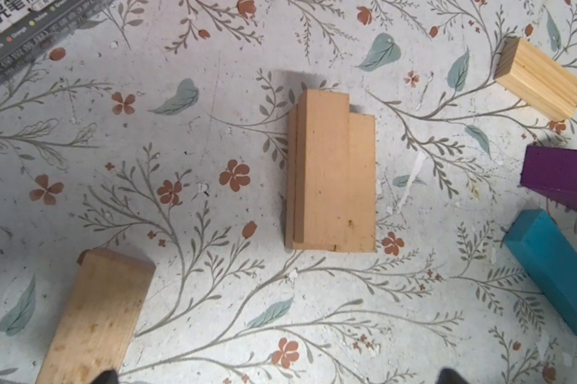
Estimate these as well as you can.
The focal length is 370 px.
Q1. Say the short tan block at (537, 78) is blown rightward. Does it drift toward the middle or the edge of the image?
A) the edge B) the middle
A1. A

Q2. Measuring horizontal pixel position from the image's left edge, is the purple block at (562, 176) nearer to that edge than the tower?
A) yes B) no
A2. B

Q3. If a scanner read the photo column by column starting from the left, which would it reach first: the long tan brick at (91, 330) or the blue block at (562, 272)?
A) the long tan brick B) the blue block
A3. A

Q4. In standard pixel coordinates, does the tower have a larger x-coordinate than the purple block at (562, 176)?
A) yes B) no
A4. B

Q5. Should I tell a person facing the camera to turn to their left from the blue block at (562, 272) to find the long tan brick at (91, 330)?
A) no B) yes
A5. A

